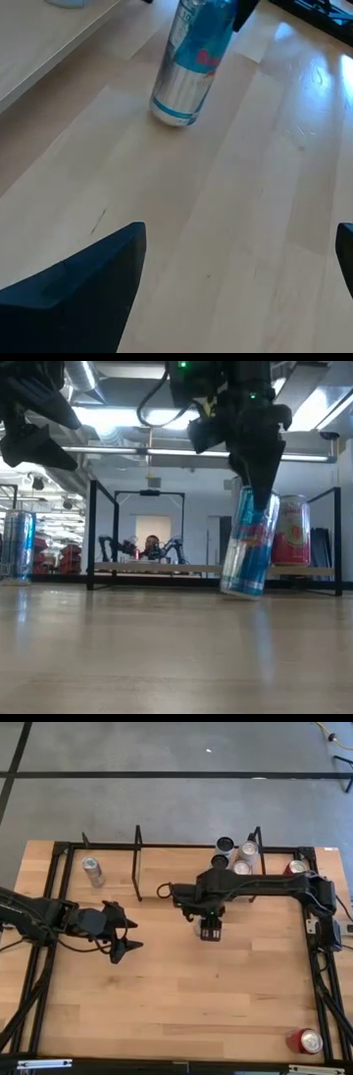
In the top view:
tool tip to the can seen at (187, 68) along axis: 19.4 centimetres
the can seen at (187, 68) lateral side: left
